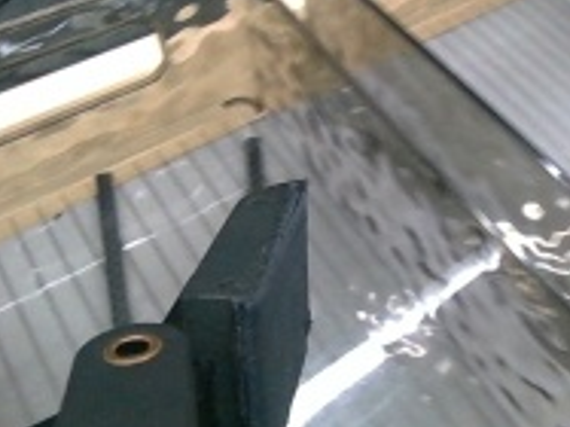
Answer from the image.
Query: Depth of pixel (68,160) from the viewer? Reply in plain English.
Result: The depth of pixel (68,160) is 27.6 cm.
Query: Could you check if pixel (86,257) is closer to the camera than 10 cm? Answer yes or no.
Result: No
Query: Range to pixel (379,215)? Reply in plain English.
Result: The camera's distance to pixel (379,215) comes out to 24.1 cm.
Query: What's the distance from my viewpoint to pixel (65,333)? Reply in plain English.
Result: Looking through the camera, pixel (65,333) is about 24.9 cm away.
Query: What distance is pixel (7,80) from the camera at? Reply in plain English.
Result: The distance between the lens and pixel (7,80) is 24.3 cm.
Query: i need the depth for pixel (230,1)
Reply in plain English.
Result: The camera sees pixel (230,1) at a depth of 25.9 cm.
Query: How far back from the lens is pixel (4,208)? Reply in plain English.
Result: Seen from the camera, pixel (4,208) lies at a depth of 27.6 cm.
